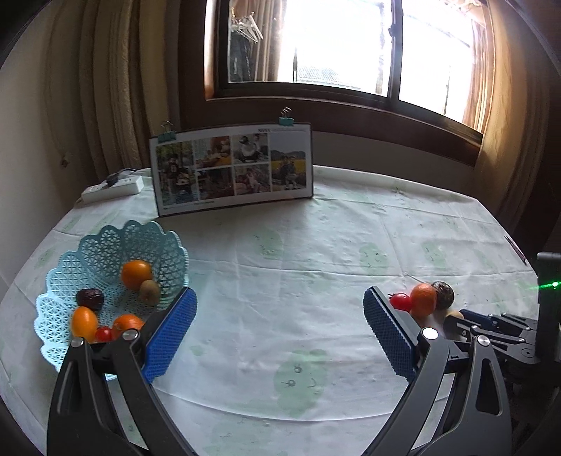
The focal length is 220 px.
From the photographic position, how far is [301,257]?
0.285 metres

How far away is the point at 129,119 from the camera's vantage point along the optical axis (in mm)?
531

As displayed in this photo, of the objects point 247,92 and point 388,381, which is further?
point 247,92

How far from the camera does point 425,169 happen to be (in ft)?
2.269

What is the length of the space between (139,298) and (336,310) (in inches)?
9.09

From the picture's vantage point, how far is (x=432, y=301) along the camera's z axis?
0.188 m

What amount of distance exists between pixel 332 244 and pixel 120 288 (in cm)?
30.2

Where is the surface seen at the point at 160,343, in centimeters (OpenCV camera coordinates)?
(-4.6, 4.5, 6.7)

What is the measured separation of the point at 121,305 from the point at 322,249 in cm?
27.7

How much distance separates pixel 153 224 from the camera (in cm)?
23.7

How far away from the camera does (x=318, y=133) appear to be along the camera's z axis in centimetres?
68.8

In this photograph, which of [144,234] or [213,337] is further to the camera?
[144,234]

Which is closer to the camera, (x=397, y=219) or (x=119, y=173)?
(x=397, y=219)

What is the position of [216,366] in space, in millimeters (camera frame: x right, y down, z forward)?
(-57, 126, 165)

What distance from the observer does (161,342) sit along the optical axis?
0.068 meters

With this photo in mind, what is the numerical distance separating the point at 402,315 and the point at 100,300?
11.10 inches

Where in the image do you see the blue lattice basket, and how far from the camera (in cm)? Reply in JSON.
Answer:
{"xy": [105, 242], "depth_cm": 23.0}

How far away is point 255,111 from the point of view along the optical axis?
2.217 ft
